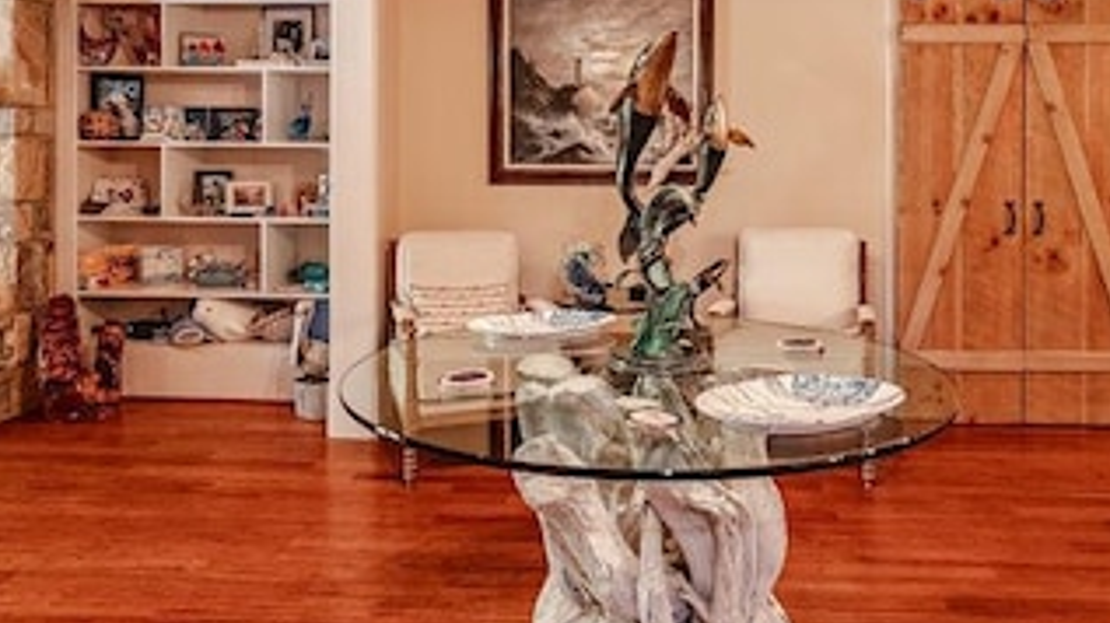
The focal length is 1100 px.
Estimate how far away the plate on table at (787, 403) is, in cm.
203.5
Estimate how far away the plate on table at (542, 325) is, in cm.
277.9
